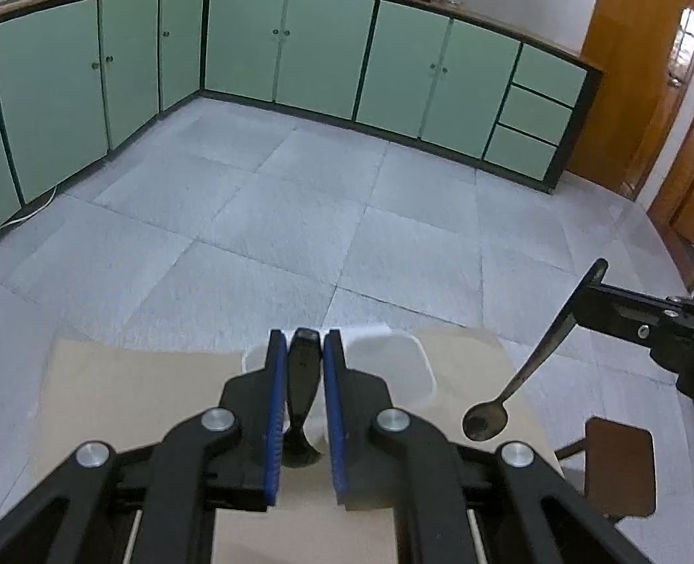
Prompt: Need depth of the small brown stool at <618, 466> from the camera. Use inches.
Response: Roughly 28 inches.

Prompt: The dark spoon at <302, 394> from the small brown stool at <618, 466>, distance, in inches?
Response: Straight line: 38 inches.

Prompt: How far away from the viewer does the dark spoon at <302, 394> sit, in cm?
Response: 12 centimetres from the camera.

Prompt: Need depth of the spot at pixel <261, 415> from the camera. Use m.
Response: Around 0.09 metres.

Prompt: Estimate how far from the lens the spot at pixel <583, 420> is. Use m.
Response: Looks like 1.07 metres.

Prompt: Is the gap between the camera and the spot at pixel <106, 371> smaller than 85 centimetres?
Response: Yes.

